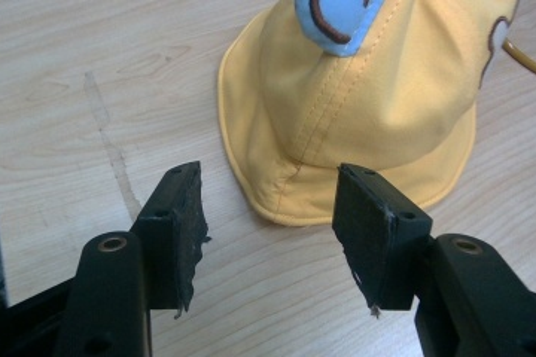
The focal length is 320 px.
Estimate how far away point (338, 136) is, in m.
0.15
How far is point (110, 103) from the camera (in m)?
0.24
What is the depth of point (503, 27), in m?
0.15
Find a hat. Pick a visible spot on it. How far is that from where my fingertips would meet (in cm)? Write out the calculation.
Where the fingertips would meet: pixel (268, 184), depth ≈ 11.2 cm
Hat: pixel (364, 112), depth ≈ 14.3 cm
Forward = object depth - fingertip depth = 14.3 - 11.2 = 3.1 cm
Right of the fingertips ≈ 4.5 cm
Down from the fingertips ≈ -3.1 cm
Total distance = sqrt(forward^2 + right^2 + down^2) = sqrt(3.1^2 + 4.5^2 + (-3.1)^2) = 6.3 cm
